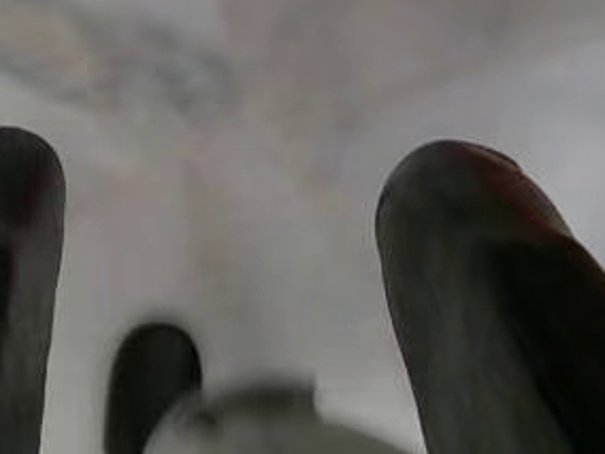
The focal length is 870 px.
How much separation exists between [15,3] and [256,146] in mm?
213

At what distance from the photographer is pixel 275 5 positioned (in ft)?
2.163

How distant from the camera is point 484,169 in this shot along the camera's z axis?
0.353 ft

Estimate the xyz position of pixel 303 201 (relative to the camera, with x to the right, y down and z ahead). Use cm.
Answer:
(-0.1, -1.9, 67.2)

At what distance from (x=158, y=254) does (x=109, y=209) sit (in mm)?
50

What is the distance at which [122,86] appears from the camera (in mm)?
642

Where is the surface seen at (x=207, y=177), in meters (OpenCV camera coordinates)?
(-0.073, -0.037, 0.657)

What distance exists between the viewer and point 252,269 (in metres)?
0.667

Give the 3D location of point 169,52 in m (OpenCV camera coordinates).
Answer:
(-0.101, -0.132, 0.647)

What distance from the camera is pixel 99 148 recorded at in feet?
2.106

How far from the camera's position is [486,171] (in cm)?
10.7

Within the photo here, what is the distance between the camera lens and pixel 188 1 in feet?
2.122

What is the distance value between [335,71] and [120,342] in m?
0.263

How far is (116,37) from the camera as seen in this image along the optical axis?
63.9cm

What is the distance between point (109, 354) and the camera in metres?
0.651

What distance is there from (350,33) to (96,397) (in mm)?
337
